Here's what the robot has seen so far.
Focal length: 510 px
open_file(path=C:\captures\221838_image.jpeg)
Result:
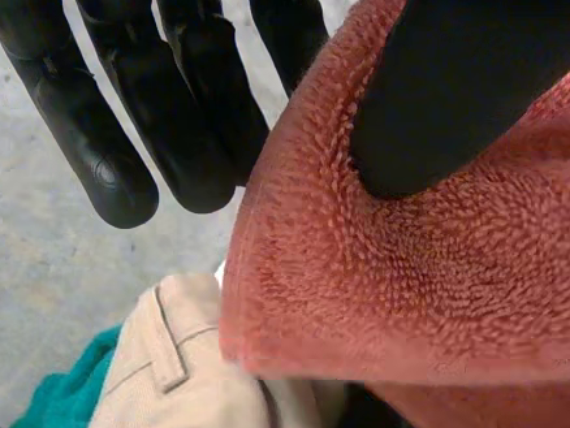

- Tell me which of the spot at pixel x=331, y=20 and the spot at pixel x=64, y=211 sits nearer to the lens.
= spot at pixel x=64, y=211
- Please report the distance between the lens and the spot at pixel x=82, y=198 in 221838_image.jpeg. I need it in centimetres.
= 57.0
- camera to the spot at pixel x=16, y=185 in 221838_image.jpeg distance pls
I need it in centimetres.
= 54.2
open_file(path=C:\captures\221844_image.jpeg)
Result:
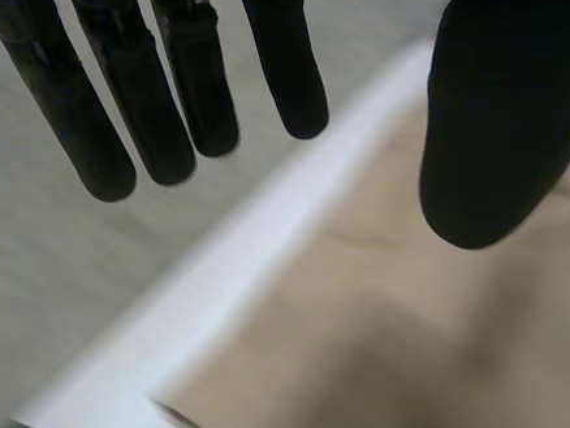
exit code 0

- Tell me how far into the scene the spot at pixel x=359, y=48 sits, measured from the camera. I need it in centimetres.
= 91.2
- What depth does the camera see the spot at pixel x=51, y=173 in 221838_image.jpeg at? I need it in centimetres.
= 55.5
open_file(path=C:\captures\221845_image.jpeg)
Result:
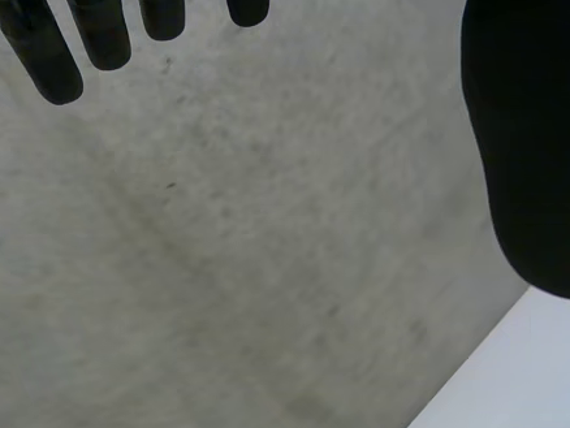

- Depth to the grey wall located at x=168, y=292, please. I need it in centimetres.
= 61.5
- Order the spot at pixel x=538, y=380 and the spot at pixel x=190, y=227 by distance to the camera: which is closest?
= spot at pixel x=538, y=380
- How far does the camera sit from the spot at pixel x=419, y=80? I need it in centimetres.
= 81.8
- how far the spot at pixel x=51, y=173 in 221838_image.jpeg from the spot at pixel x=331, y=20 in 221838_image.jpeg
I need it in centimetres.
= 40.6
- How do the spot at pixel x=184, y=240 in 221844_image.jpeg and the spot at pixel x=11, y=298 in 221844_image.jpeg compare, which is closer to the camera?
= spot at pixel x=11, y=298 in 221844_image.jpeg
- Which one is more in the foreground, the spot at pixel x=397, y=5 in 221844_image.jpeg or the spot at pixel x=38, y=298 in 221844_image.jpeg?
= spot at pixel x=38, y=298 in 221844_image.jpeg
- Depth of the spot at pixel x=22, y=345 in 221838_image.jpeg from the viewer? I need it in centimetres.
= 55.1
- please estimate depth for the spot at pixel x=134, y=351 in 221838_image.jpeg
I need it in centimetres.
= 23.5
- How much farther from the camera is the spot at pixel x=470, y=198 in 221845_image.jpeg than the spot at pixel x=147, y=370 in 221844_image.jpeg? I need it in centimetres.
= 28.9
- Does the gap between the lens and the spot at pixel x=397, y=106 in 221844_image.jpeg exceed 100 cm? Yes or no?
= no
